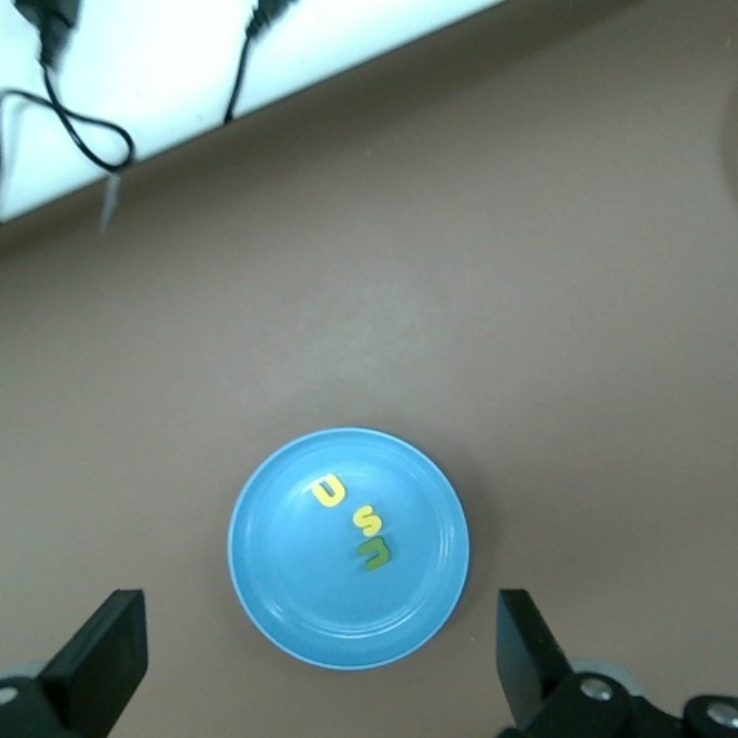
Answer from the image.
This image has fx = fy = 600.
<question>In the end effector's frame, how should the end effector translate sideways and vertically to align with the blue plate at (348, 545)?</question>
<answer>left by 1 millimetre, then down by 111 millimetres</answer>
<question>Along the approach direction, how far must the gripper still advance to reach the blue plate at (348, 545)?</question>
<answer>332 millimetres</answer>
